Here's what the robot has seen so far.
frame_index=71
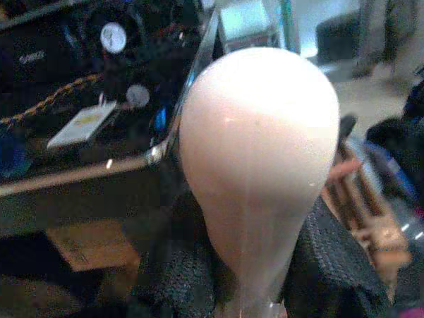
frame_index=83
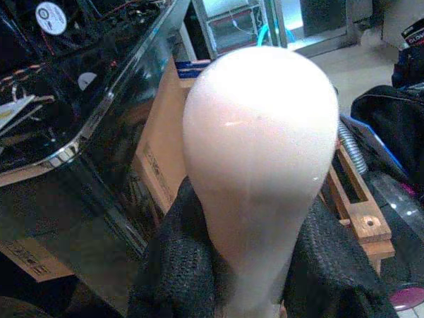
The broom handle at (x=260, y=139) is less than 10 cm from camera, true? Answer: Yes.
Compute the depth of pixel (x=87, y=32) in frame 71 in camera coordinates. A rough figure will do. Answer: 56 cm.
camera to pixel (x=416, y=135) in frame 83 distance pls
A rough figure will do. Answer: 57 cm.
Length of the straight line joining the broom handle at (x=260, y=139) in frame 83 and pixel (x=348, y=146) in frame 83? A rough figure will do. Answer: 53 cm.
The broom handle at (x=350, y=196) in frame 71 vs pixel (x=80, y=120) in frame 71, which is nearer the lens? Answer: Pixel (x=80, y=120) in frame 71.
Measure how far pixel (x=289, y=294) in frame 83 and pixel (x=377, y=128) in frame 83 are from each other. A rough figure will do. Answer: 67 cm.
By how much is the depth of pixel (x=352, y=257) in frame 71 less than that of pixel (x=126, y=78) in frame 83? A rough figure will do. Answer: 28 cm.
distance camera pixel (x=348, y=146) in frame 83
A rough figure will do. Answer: 53 cm.
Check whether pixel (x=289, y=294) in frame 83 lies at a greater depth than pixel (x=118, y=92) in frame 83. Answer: No.
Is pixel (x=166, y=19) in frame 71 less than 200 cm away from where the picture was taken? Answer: Yes.
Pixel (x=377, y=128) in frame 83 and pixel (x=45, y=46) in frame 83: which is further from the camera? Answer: Pixel (x=377, y=128) in frame 83.
